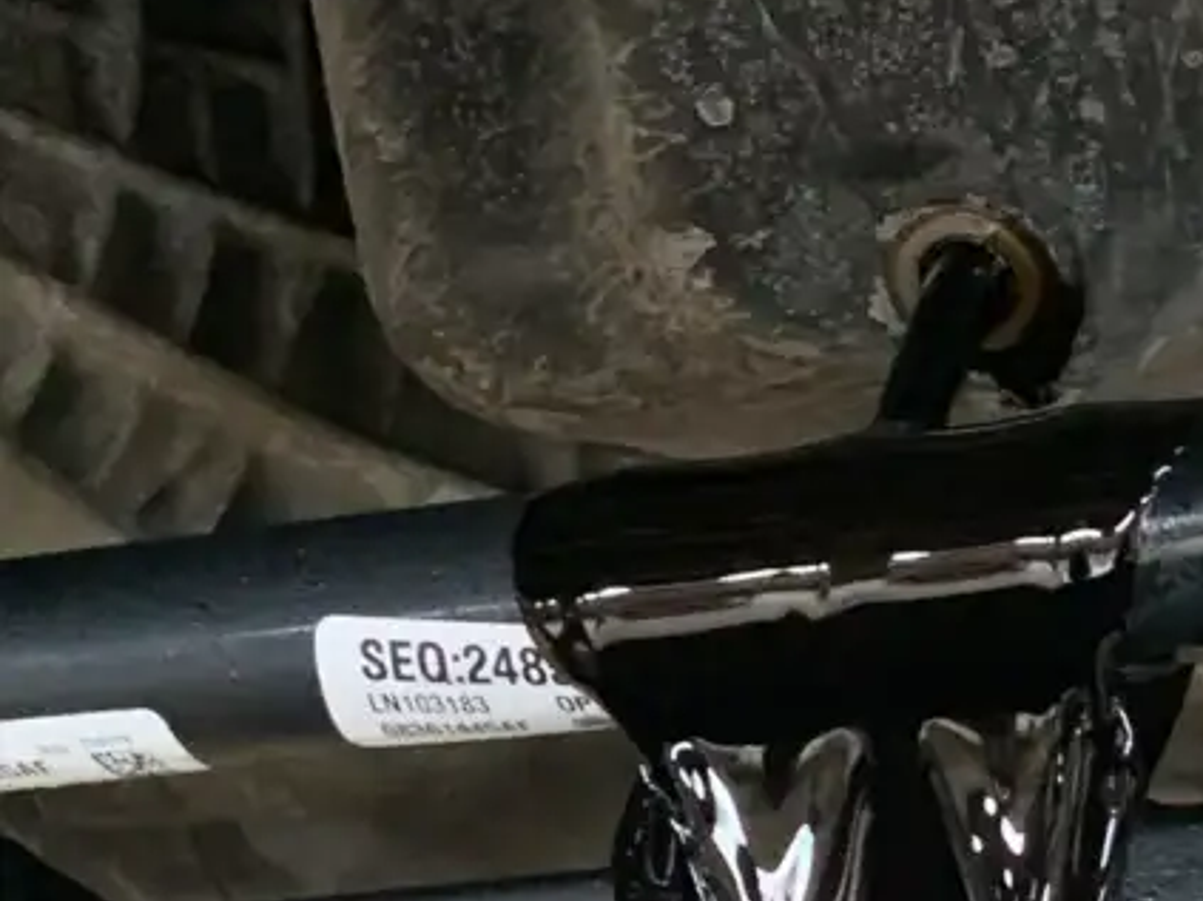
Question: Which is further into the scene, the barcode label @ (442, 683) or pixel (106, 171)? Return JSON.
Answer: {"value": "pixel (106, 171)"}

Question: So how much further back is pixel (41, 416) than pixel (1076, 35), then? Give it in inches. Return JSON.
Answer: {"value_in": 7.9}

Question: Let me know the depth of pixel (211, 441). Give it in inches. Return JSON.
Answer: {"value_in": 39.8}

Question: how far apart the barcode label @ (442, 683) and pixel (106, 171)
Give it in inches. Return JSON.
Answer: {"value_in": 11.4}

Question: How far do you reckon pixel (211, 441) is from pixel (41, 416)? Give it in inches. Return JSON.
Answer: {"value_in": 1.4}

